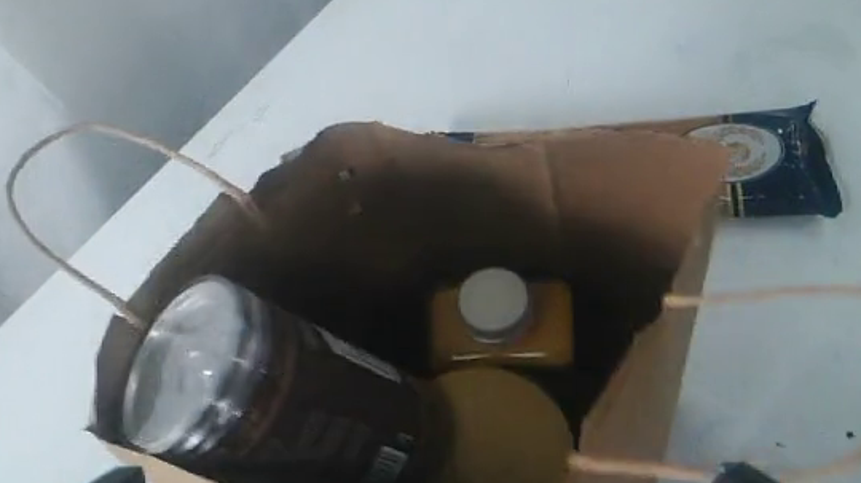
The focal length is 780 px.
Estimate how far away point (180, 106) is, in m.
0.77
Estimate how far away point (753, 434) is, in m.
0.51
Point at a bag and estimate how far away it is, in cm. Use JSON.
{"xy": [630, 397], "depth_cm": 28.1}
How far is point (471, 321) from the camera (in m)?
0.41
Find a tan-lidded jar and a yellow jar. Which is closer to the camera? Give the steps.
Tan-lidded jar: at (487, 482), depth ≈ 35.6 cm
Yellow jar: at (498, 318), depth ≈ 40.4 cm
Compare the depths: 35.6 < 40.4
Closer: tan-lidded jar
